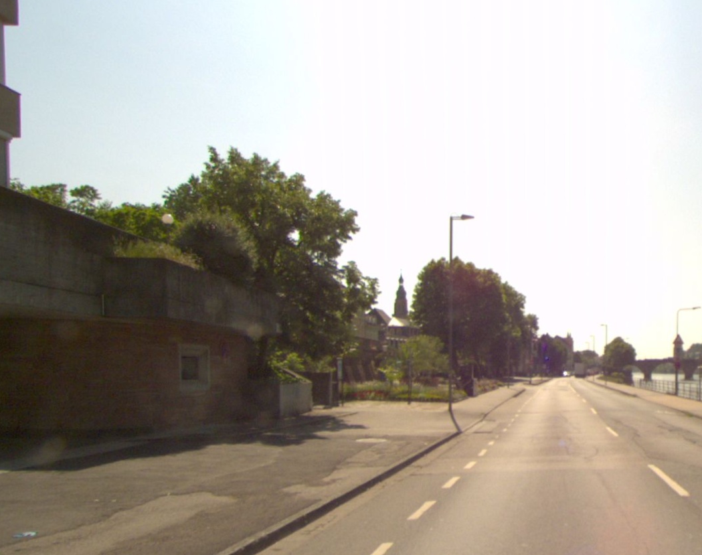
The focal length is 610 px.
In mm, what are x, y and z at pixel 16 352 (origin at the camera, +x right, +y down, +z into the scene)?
(-6284, 1690, 15024)

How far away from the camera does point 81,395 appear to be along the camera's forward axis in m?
15.2

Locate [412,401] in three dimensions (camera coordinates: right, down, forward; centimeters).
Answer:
(314, 618, 3120)

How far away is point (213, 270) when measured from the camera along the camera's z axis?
17256 mm

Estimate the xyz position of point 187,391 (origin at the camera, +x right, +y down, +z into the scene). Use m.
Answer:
(-3.80, 2.94, 17.18)

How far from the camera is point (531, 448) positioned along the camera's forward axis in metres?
13.8

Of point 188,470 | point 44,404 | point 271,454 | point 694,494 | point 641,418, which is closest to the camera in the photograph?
point 694,494

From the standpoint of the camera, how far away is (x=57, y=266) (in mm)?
13522

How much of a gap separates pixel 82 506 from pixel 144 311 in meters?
5.94

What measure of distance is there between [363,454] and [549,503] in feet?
20.6

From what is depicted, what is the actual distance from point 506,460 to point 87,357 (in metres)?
9.17

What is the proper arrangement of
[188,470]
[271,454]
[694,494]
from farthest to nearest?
[271,454] → [188,470] → [694,494]

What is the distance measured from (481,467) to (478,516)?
14.5 ft

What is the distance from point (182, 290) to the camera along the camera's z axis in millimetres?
14998

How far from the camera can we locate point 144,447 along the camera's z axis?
567 inches

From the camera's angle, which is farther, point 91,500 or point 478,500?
point 91,500

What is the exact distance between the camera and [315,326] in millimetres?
21997

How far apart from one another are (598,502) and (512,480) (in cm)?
244

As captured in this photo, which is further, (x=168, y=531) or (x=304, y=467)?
(x=304, y=467)

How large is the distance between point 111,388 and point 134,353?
2.97ft

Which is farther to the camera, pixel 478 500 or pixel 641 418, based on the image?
pixel 641 418

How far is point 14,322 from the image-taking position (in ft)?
48.5

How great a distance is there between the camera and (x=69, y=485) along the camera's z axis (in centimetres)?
1026
